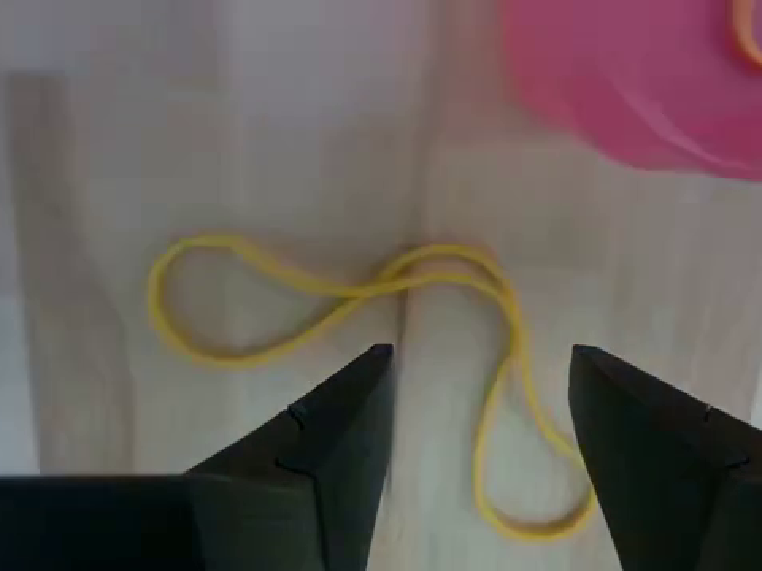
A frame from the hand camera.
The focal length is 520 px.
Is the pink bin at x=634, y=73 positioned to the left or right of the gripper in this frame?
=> right
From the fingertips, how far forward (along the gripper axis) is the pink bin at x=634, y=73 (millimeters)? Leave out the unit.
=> 26
